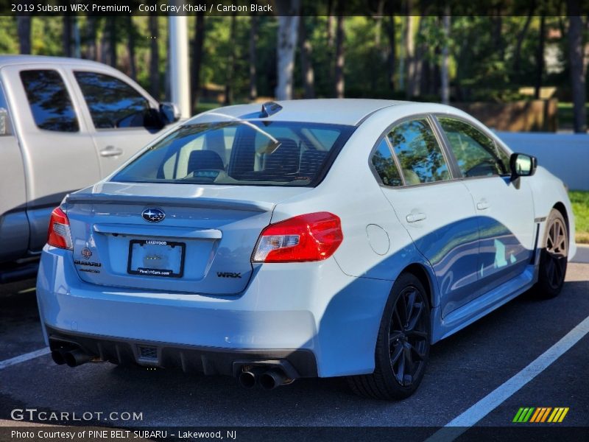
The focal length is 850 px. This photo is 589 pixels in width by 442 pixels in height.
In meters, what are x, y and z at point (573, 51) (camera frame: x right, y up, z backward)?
(9.09, 5.52, -27.80)

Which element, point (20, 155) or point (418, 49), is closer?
point (20, 155)

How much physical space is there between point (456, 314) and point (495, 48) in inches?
1740

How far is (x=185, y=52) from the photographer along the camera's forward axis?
1210 centimetres

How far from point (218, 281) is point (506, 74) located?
4379cm

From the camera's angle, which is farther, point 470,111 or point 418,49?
point 418,49

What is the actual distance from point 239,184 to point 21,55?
3769 millimetres

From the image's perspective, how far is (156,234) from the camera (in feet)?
14.0

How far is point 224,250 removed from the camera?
412cm

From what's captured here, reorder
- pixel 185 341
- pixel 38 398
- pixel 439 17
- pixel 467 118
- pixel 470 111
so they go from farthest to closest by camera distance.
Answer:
1. pixel 439 17
2. pixel 470 111
3. pixel 467 118
4. pixel 38 398
5. pixel 185 341

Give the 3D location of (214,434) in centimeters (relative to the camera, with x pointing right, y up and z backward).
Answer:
(-41, -108, -434)

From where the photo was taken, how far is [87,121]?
756cm

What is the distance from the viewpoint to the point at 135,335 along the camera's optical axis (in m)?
4.26

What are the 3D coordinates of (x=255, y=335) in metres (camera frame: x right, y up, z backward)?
(-0.19, -0.54, -4.06)

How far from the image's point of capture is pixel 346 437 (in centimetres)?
425

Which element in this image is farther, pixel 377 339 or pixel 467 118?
pixel 467 118

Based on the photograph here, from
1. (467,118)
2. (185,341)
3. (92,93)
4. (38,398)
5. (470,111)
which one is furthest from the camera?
(470,111)

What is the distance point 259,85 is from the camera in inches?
2894

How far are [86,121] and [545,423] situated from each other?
4.82 m

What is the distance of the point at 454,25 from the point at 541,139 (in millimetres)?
18205

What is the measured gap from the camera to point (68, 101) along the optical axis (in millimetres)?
7461

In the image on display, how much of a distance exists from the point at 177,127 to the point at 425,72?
52.0 meters

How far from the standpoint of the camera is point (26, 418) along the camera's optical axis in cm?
461
